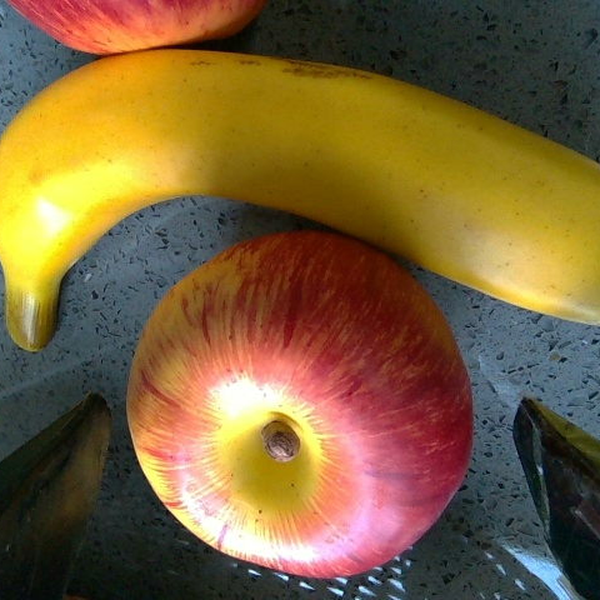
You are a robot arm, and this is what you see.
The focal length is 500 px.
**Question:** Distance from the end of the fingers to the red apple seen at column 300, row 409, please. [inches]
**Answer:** The red apple seen at column 300, row 409 is 0.5 in away.

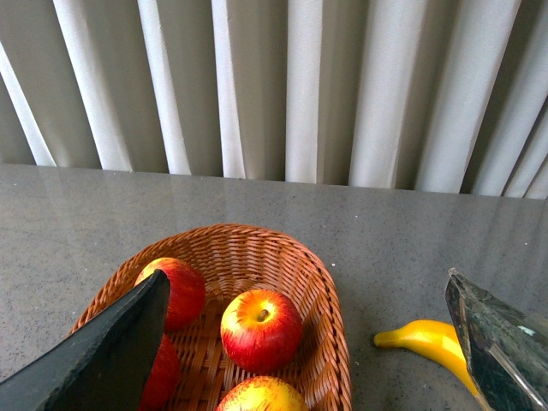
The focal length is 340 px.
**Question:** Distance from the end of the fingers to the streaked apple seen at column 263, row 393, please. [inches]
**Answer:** The streaked apple seen at column 263, row 393 is 6.4 in away.

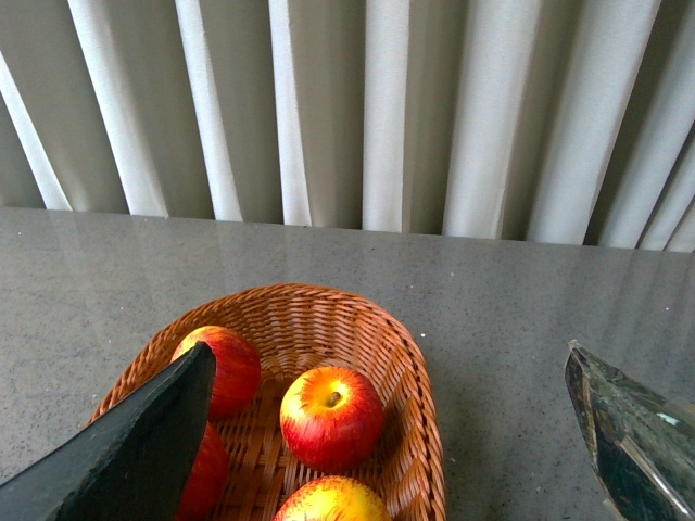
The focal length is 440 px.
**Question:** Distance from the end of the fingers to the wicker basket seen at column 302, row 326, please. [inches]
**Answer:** The wicker basket seen at column 302, row 326 is 13.3 in away.

